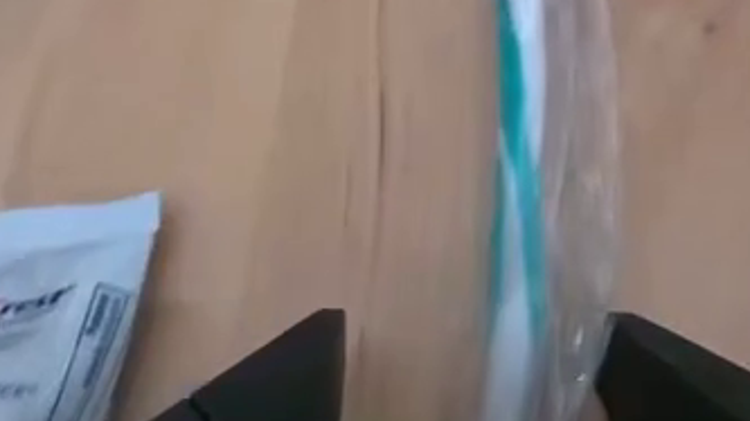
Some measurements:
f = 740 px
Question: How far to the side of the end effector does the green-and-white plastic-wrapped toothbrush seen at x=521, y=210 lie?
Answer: 0.004 metres to the right

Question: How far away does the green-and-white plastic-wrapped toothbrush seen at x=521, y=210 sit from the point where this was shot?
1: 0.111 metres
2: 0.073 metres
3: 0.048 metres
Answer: 1

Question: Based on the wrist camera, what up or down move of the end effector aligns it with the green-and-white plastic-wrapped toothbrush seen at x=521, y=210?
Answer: 0.017 metres up

